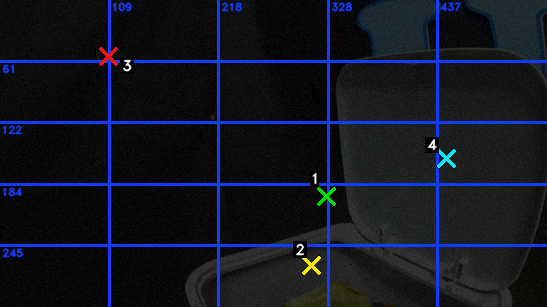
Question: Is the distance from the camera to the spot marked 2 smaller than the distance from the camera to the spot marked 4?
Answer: Nope

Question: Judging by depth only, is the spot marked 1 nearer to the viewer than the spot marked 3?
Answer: Yep

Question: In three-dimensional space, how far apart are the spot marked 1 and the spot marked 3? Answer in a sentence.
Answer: That's roughly 80.6 centimeters.

